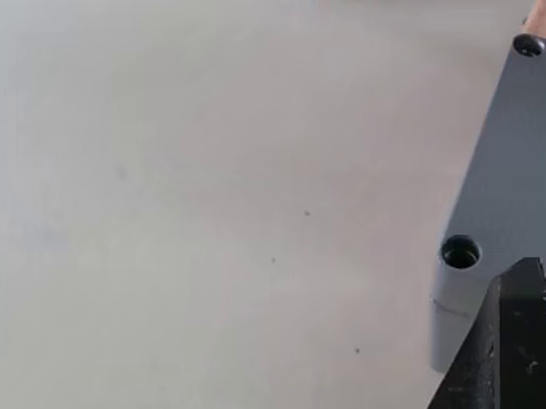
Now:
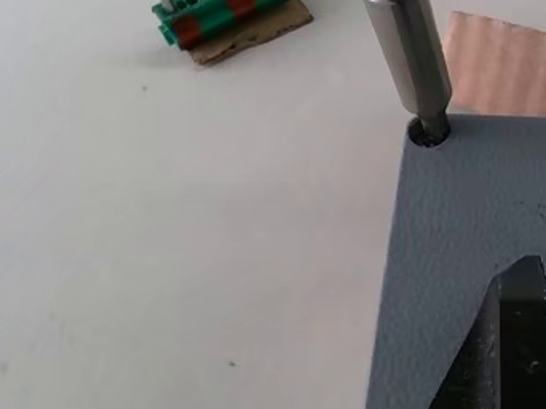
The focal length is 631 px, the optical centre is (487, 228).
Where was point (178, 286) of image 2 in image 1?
[277, 148]
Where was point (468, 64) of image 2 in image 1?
out of view
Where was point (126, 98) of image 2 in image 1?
[257, 0]
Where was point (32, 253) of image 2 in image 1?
[162, 98]
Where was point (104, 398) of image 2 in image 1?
[204, 217]
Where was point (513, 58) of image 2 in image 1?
out of view
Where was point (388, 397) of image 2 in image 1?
[478, 200]
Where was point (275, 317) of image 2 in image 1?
[353, 188]
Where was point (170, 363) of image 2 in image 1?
[262, 203]
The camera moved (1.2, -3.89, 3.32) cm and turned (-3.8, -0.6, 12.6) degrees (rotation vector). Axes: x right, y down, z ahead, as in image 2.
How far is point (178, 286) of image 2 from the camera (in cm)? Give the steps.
Match in image 1: (277, 148)
Lens distortion: small
With the camera's turn undone = (277, 148) rotated by (3.8, 0.6, -12.6) degrees = (266, 153)
Parallax in y = 153 - 286 = -133 px
Pixels from centre = 153 - 228 = -75 px
Depth = (focal length * move down - pixels from centre * move ahead) / parallax = (631 * (-3.89) - (-75) * 3.32) / (-133) = (-2454.59 - (-249)) / (-133) = -2205.59 / (-133) = 16.6 cm
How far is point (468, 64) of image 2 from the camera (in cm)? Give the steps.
Match in image 1: out of view, so can't triangulate
Depth by eye: about 18.3 cm
